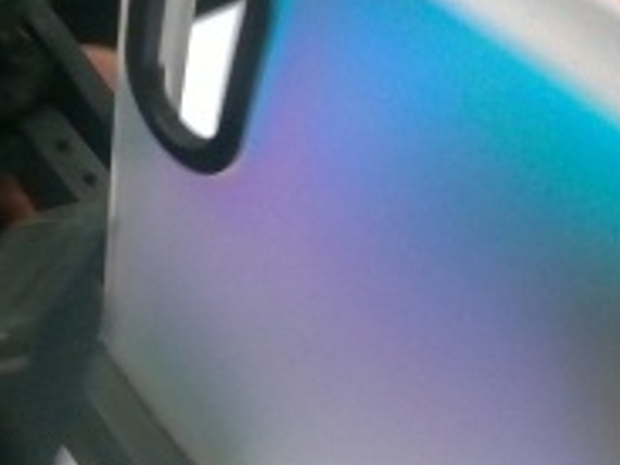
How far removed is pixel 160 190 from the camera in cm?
10.5

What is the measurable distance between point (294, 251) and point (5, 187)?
0.10 meters

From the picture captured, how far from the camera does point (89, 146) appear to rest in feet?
0.56

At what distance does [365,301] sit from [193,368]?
0.141 ft

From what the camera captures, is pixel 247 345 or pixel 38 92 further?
pixel 38 92

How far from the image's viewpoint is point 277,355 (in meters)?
0.11

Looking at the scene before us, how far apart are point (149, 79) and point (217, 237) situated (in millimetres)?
24

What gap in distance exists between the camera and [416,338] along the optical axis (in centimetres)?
9.0

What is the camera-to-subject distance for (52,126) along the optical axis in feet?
0.53

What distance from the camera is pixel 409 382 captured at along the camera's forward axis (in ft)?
0.31

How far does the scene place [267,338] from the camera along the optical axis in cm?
10.7

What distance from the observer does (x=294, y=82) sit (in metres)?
0.08

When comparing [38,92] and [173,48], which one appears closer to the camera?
[173,48]

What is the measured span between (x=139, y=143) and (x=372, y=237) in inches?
1.51

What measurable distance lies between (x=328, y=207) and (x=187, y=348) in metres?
0.05

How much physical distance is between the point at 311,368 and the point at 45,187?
0.09 m

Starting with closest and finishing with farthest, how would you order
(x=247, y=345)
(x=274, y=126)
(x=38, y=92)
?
(x=274, y=126)
(x=247, y=345)
(x=38, y=92)

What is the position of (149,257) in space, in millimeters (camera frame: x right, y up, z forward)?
(-26, -4, 116)

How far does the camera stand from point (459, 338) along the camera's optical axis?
0.09 metres

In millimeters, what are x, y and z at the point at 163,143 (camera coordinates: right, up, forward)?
(-20, 12, 100)

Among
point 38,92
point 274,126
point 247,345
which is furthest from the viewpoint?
point 38,92

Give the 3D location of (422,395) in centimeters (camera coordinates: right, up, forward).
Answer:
(1.4, -2.1, 9.5)
